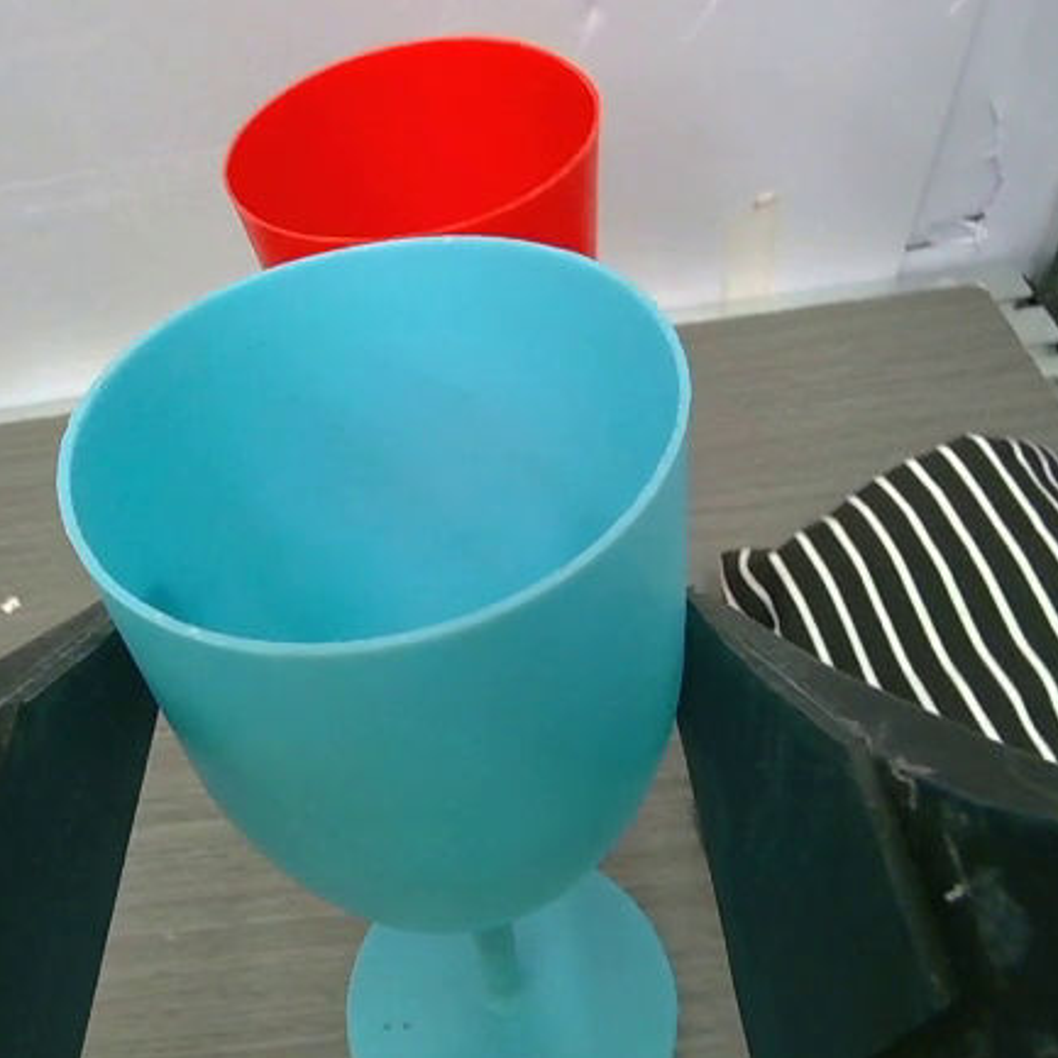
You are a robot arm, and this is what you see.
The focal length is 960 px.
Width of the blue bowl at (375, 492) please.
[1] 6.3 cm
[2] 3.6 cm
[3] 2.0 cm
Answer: [1]
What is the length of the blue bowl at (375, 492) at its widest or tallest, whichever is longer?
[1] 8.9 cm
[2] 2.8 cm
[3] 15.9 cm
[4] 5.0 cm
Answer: [1]
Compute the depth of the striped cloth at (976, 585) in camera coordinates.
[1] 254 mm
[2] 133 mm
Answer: [1]
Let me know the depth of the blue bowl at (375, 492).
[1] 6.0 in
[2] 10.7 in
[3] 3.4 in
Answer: [1]
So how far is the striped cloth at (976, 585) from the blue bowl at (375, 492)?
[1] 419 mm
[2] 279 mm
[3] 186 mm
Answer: [3]
